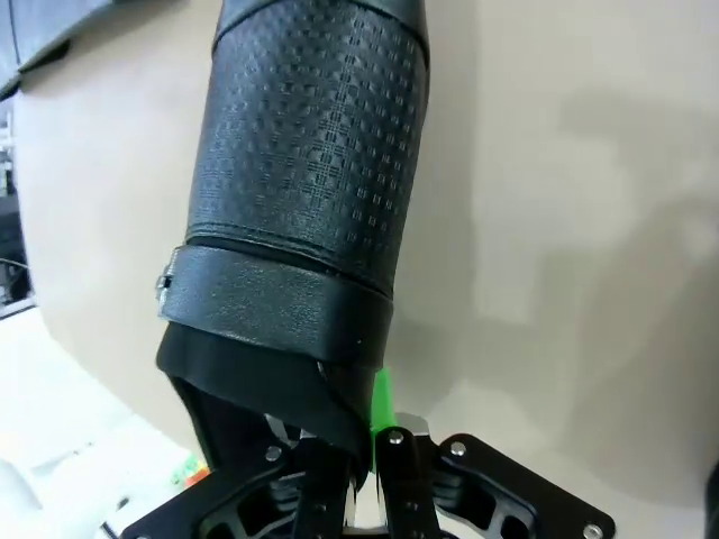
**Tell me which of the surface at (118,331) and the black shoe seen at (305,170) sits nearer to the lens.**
black shoe seen at (305,170)

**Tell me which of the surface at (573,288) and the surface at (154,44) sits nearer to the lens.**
surface at (573,288)

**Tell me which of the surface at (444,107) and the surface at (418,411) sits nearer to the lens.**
surface at (444,107)

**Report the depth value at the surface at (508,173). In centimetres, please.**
15.6

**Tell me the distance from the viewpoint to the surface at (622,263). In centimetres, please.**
14.2

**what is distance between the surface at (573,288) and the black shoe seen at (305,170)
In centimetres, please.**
12.1

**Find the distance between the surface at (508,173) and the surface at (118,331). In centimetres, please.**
38.8

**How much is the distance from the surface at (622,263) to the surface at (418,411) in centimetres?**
12.9

